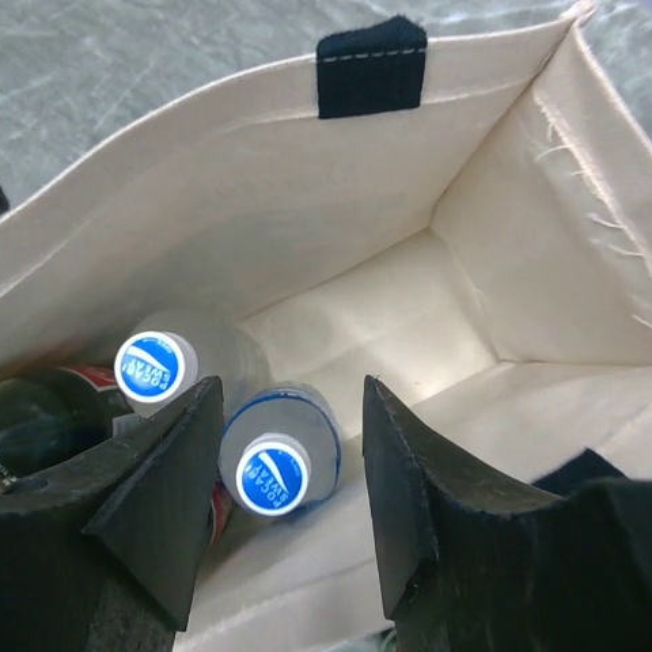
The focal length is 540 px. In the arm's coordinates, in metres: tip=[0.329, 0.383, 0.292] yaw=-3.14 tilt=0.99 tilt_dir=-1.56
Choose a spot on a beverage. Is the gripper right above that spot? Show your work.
Beverage: at (279, 447)
Where the gripper would land: (312, 385)
Offset right in the image ≈ -0.009 m
Offset up in the image ≈ -0.024 m
Image right, in the arm's axes = (cos(yaw), sin(yaw)) = (cos(-3.14), sin(-3.14)) = (-1.000, -0.002)
Image up, in the arm's axes = (-sin(yaw), cos(yaw)) = (0.002, -1.000)
Move = offset right × image right + offset up × image up = -0.009 × (-1.000, -0.002) + (-0.024) × (0.002, -1.000) = (0.009, 0.024) m
Goal = tip + move = (0.329, 0.383) + (0.009, 0.024) = (0.338, 0.407) m
Distance to move = √(0.009² + 0.024²) = 0.026 m
Lined up (within 0.02 m)? 0.026 ≥ 0.02, so no
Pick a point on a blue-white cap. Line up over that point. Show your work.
Blue-white cap: at (273, 474)
Where the gripper would land: (312, 385)
Offset right in the image ≈ -0.011 m
Offset up in the image ≈ -0.034 m
Image right, in the arm's axes = (cos(yaw), sin(yaw)) = (cos(-3.14), sin(-3.14)) = (-1.000, -0.002)
Image up, in the arm's axes = (-sin(yaw), cos(yaw)) = (0.002, -1.000)
Move = offset right × image right + offset up × image up = -0.011 × (-1.000, -0.002) + (-0.034) × (0.002, -1.000) = (0.011, 0.034) m
Goal = tip + move = (0.329, 0.383) + (0.011, 0.034) = (0.340, 0.417) m
Distance to move = √(0.011² + 0.034²) = 0.036 m
Lined up already (within 0.02 m)? 0.036 ≥ 0.02, so no
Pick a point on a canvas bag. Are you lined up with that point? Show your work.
Canvas bag: at (491, 247)
Where the gripper would land: (312, 385)
Offset right in the image ≈ 0.111 m
Offset up in the image ≈ 0.084 m
Image right, in the arm's axes = (cos(yaw), sin(yaw)) = (cos(-3.14), sin(-3.14)) = (-1.000, -0.002)
Image up, in the arm's axes = (-sin(yaw), cos(yaw)) = (0.002, -1.000)
Move = offset right × image right + offset up × image up = 0.111 × (-1.000, -0.002) + 0.084 × (0.002, -1.000) = (-0.111, -0.084) m
Goal = tip + move = (0.329, 0.383) + (-0.111, -0.084) = (0.218, 0.299) m
Distance to move = √((-0.111)² + (-0.084)²) = 0.139 m
Lined up (within 0.02 m)? 0.139 ≥ 0.02, so no
